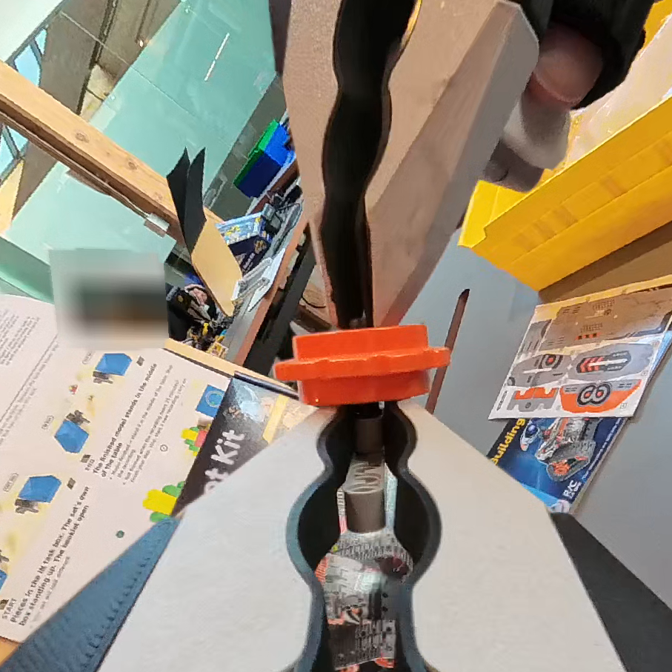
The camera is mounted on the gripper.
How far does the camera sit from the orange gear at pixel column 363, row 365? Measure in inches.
I'd estimate 4.7 inches.
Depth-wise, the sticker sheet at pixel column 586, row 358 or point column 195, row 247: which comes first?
Looks like the sticker sheet at pixel column 586, row 358.
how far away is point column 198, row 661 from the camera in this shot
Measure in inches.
About 2.6 inches.
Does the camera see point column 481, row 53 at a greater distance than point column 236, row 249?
no
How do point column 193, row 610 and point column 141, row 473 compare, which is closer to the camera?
Looks like point column 193, row 610.
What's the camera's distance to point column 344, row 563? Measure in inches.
Maybe 17.1 inches.
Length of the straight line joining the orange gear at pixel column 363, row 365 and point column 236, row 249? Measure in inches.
They're about 97.6 inches apart.
